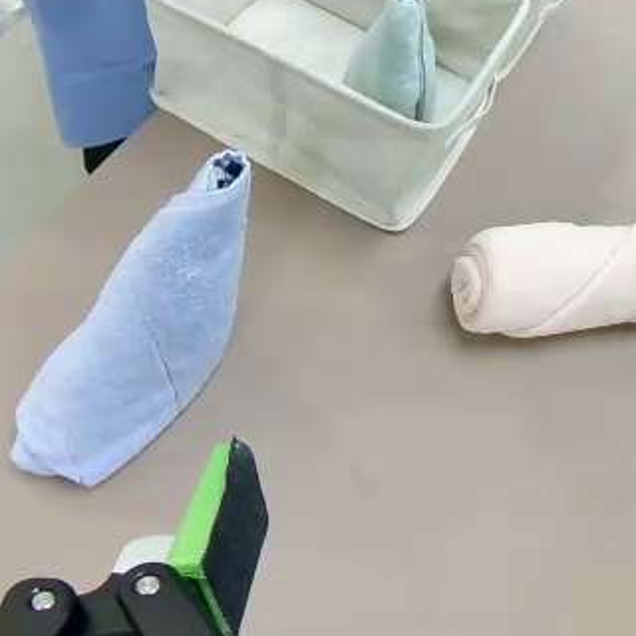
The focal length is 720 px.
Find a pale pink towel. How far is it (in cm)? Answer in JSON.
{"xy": [529, 279], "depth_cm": 54.1}
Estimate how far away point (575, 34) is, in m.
0.82
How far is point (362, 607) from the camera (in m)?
0.46
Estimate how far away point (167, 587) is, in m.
0.09
